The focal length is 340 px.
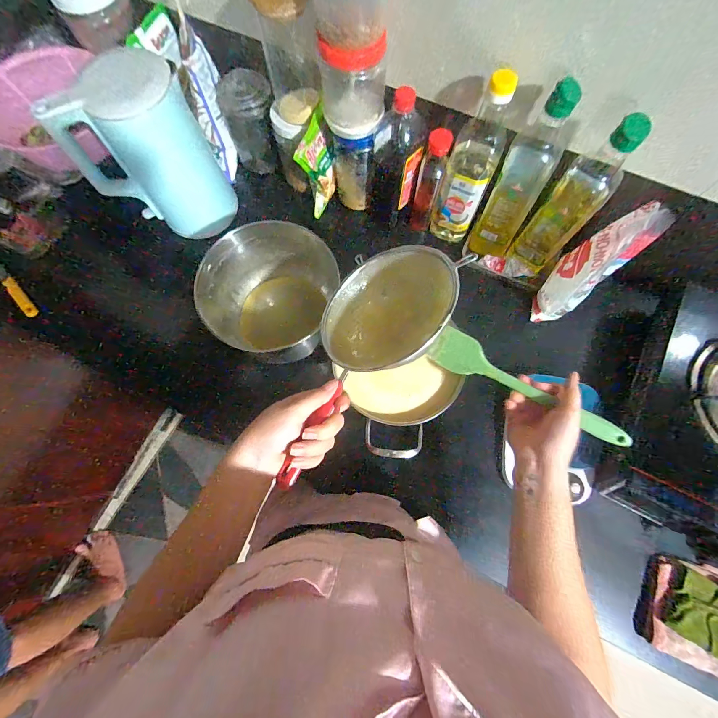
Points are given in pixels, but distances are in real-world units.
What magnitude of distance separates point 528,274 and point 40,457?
4.096 ft

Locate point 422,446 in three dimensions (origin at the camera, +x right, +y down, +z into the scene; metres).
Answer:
(0.094, 0.130, 0.501)

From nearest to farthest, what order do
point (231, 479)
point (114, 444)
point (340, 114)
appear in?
point (231, 479), point (340, 114), point (114, 444)

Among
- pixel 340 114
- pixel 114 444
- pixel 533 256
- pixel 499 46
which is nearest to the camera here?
pixel 499 46

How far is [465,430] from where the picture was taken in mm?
467

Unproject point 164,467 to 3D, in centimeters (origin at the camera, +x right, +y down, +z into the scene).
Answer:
(-77.4, 43.0, 134.3)

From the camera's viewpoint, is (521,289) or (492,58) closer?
(492,58)

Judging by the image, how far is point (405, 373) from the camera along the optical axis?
1.771 ft

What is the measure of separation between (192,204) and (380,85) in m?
0.41

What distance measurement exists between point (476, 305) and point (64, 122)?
28.14 inches

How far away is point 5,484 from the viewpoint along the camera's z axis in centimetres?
82.5

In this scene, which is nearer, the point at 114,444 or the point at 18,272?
the point at 18,272

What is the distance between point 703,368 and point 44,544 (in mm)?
1538

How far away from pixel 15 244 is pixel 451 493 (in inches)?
35.18

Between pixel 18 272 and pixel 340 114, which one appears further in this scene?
pixel 18 272

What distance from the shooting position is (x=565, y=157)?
0.49 meters

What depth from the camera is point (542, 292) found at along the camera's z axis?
61.1cm

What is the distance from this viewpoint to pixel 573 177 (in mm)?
499

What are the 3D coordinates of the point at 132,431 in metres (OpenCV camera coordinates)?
(-0.765, 0.245, 1.141)

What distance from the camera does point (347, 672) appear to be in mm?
185

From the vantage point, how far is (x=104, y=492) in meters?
1.07

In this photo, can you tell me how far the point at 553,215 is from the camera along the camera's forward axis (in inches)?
21.39

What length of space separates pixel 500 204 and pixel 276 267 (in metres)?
0.43
